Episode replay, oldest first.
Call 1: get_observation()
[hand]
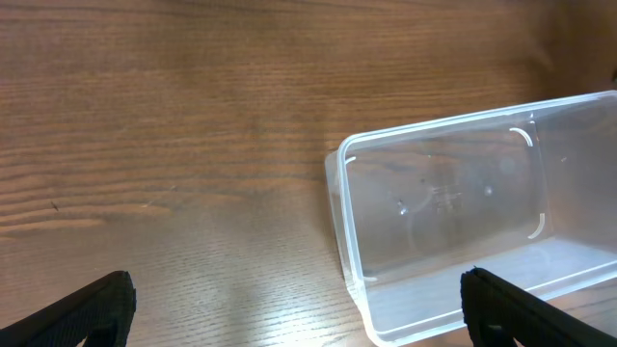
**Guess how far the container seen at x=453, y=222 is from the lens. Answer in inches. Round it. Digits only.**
16

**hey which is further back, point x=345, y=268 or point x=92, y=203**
point x=345, y=268

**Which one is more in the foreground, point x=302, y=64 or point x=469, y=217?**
point x=302, y=64

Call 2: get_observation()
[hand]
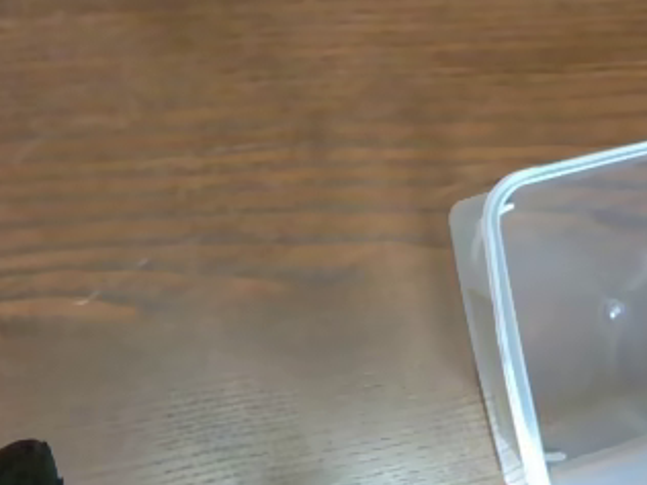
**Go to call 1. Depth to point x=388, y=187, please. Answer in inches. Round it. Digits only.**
15

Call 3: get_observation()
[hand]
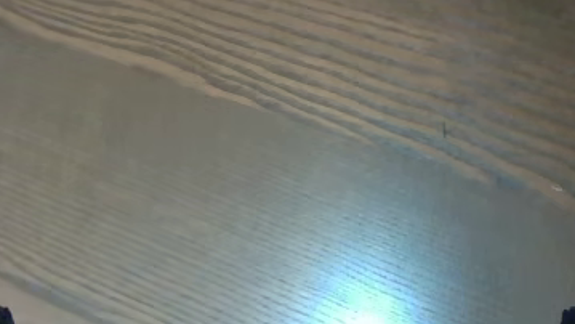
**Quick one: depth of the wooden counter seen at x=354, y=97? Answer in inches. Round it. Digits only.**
13

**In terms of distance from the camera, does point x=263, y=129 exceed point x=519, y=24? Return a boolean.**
True

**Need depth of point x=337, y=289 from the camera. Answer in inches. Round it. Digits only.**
14

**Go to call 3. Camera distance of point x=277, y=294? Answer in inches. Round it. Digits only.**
14

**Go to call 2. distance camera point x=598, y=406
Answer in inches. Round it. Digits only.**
14

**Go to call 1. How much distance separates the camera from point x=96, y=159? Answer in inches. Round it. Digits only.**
12

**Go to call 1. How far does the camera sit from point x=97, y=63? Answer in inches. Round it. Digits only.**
12

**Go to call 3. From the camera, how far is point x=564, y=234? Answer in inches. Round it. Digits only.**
12

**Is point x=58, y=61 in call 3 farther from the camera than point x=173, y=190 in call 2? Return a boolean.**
True

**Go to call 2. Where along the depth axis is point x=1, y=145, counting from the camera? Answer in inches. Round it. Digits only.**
13

